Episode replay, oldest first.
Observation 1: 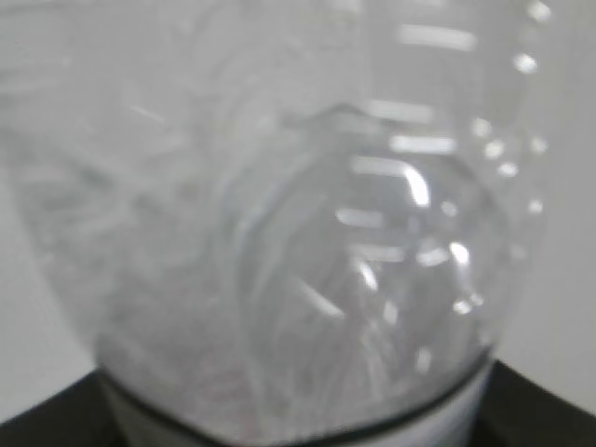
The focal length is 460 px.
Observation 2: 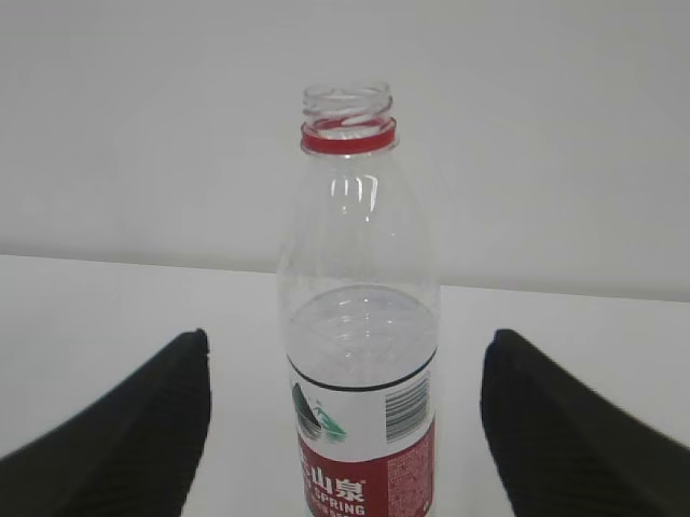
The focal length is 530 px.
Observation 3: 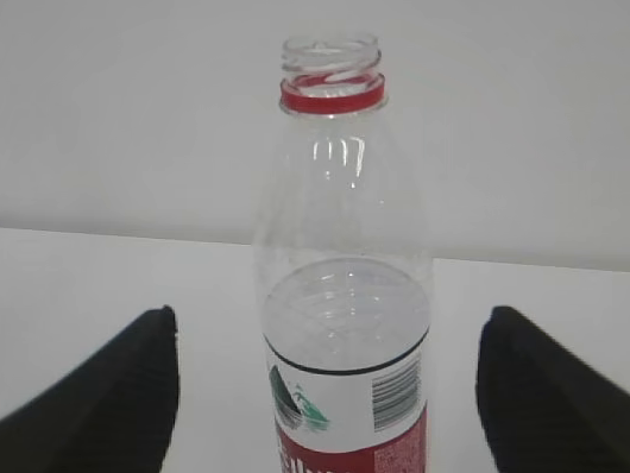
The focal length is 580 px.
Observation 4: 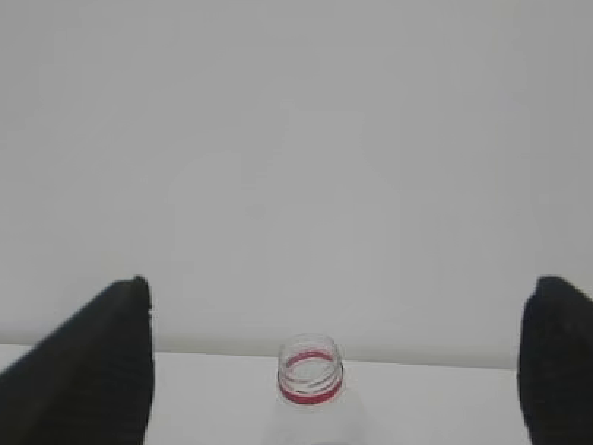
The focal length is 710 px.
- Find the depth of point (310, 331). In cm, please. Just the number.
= 64.5
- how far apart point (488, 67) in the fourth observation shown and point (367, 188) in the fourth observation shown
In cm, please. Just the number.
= 13.3
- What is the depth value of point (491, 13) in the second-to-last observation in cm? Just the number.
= 36.3
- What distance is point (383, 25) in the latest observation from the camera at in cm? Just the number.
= 47.1
